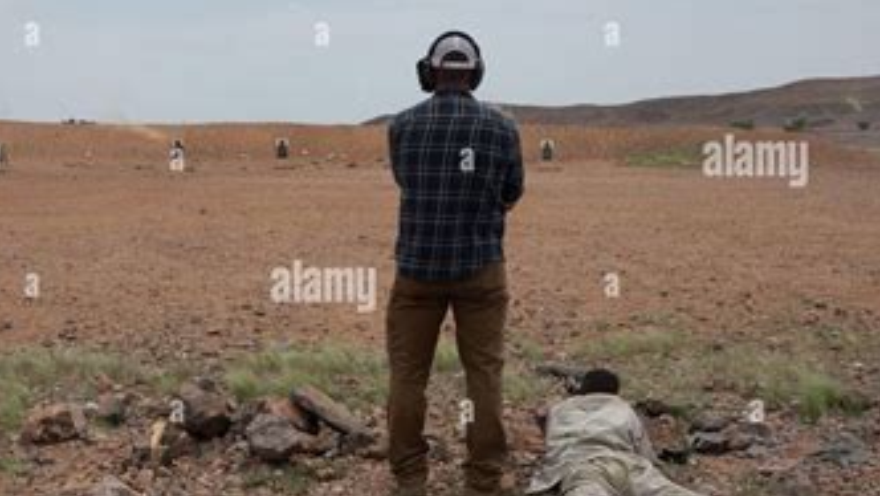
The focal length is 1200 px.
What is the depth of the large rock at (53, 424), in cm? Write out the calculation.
Opposite edges: (21, 431), (86, 419)
Actual span ≈ 34.6 cm
Span in pixels = √((86 - 21)² + (431 - 419)²) = 66 px
Distance = focal length · actual span / span in pixels = 1200 · 34.6 / 66 = 629.1 cm
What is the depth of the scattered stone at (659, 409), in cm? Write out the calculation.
Opposite edges: (637, 411), (679, 411)
Actual span ≈ 22.7 cm
Span in pixels = 679 - 637 = 42 px
Distance = focal length · actual span / span in pixels = 1200 · 22.7 / 42 = 648.6 cm
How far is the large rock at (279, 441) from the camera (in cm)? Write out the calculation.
Opposite edges: (244, 438), (315, 438)
Actual span ≈ 35.1 cm
Span in pixels = 315 - 244 = 71 px
Distance = focal length · actual span / span in pixels = 1200 · 35.1 / 71 = 593.2 cm
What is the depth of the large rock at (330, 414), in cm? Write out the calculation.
Opposite edges: (293, 388), (368, 436)
Actual span ≈ 45.6 cm
Span in pixels = √((368 - 293)² + (436 - 388)²) = 89 px
Distance = focal length · actual span / span in pixels = 1200 · 45.6 / 89 = 614.8 cm
